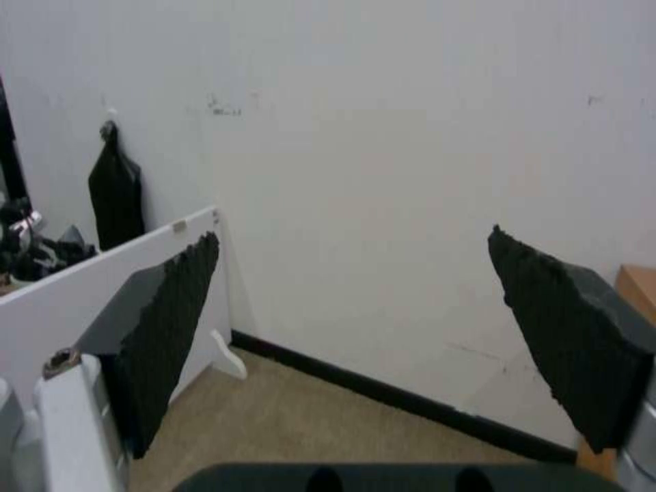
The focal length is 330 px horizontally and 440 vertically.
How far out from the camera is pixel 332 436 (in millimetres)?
948

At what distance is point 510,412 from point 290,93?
0.903 metres

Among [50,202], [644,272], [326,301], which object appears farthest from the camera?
[50,202]

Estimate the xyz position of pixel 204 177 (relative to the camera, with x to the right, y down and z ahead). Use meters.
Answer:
(-0.429, -0.177, 1.174)

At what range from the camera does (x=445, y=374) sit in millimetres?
953

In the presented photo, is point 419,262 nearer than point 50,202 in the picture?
Yes

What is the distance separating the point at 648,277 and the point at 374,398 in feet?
2.322

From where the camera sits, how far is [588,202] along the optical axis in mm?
714

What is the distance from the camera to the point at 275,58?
3.153ft

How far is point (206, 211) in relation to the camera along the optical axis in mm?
1109

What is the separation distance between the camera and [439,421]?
3.225 feet

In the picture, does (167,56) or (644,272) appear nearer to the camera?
(644,272)

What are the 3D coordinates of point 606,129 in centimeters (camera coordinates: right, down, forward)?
(56.9, -17.5, 67.2)

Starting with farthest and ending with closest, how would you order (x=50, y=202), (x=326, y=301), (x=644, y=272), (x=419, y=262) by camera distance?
(x=50, y=202) > (x=326, y=301) > (x=419, y=262) > (x=644, y=272)

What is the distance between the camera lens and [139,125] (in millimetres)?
1259

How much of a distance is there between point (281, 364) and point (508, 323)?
73.4 cm

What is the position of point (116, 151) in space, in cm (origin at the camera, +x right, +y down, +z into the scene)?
(-82.8, -27.5, 131.1)

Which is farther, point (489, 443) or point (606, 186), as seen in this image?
point (489, 443)

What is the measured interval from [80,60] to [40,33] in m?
0.244

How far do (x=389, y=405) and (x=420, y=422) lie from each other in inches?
3.97

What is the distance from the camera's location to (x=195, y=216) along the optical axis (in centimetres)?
106.0

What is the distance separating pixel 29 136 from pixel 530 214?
82.71 inches

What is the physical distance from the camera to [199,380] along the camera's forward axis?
112.0 centimetres
